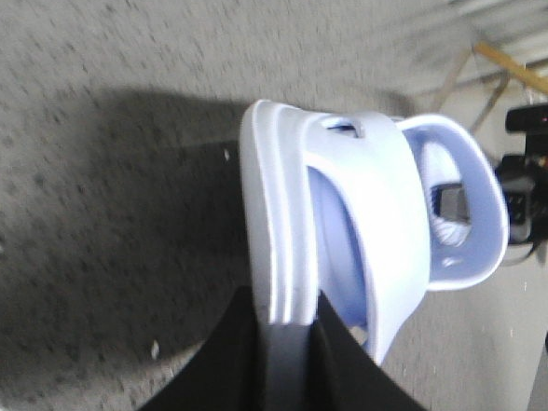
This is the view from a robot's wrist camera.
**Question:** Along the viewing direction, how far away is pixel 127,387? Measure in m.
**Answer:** 0.167

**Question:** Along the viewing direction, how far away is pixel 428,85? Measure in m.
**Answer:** 0.539

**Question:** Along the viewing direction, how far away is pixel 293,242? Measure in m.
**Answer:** 0.103

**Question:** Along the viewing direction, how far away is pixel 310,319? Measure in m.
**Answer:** 0.097

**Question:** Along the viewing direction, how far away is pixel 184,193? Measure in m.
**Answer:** 0.201

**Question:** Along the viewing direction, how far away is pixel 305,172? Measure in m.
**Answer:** 0.120

